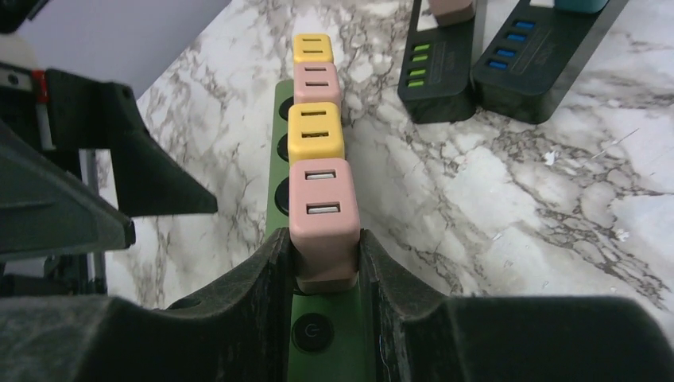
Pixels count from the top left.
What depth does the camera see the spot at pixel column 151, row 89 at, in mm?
Looks like 510 mm.
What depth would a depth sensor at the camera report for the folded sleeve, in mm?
This image doesn't seem to have a folded sleeve in it.
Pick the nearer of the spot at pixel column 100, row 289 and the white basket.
I can't answer that: there isn't a white basket in the photo.
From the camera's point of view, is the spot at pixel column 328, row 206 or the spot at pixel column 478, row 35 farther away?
The farther one is the spot at pixel column 478, row 35.
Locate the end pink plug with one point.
column 323, row 209
